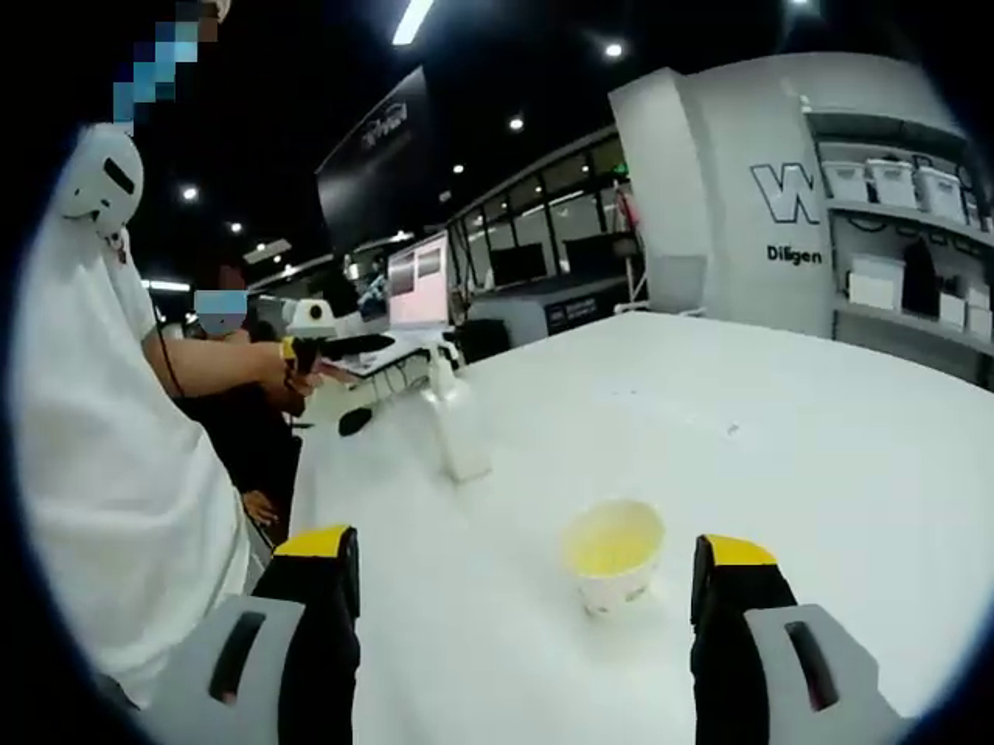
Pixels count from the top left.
Query: I'm curious how wide the bottle is.
a. 11.9 cm
b. 24.0 cm
c. 5.9 cm
d. 48.5 cm
Result: c
Query: If you stretched a string from the bottle near x=451, y=396 straight to the cup near x=612, y=544, how long would it be?
a. 27.8 cm
b. 52.7 cm
Result: a
Query: The cup vs the bottle, which is nearer the lens?
a. the bottle
b. the cup
Result: b
Query: From end to end, how long is the bottle?
a. 18.8 cm
b. 36.5 cm
Result: a
